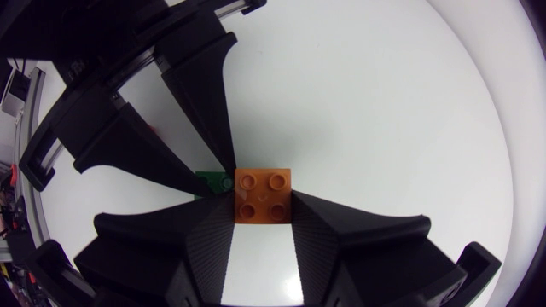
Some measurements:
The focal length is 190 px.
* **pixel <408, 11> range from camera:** 8.6 inches
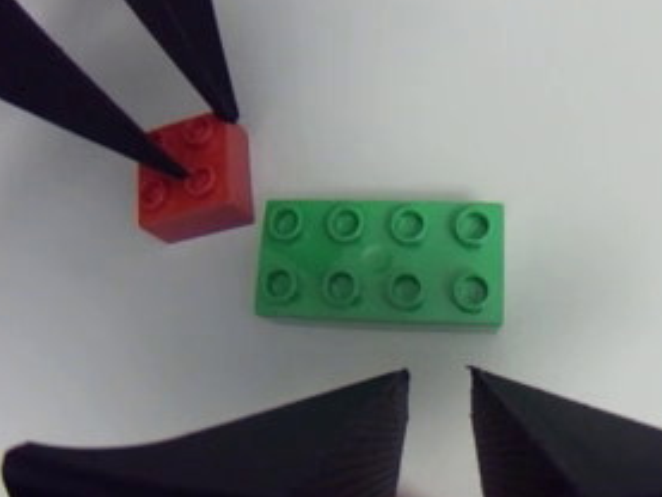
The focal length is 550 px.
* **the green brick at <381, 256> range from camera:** 5.3 inches
